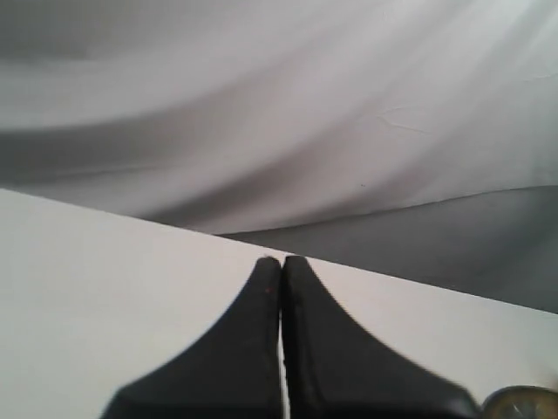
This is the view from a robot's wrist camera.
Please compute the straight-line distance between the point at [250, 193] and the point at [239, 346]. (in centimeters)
94.6 cm or so.
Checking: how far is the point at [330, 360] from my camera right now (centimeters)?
Its depth is about 6.6 cm.
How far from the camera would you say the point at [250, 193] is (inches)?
Looks like 40.0 in.
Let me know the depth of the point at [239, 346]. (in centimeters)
Somewhere near 7.1 cm.
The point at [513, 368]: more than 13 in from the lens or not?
Yes.
